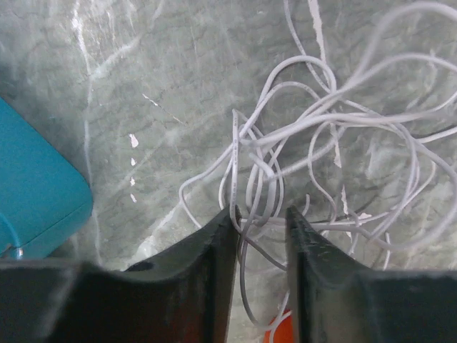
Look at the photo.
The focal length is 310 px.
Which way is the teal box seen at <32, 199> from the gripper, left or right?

left

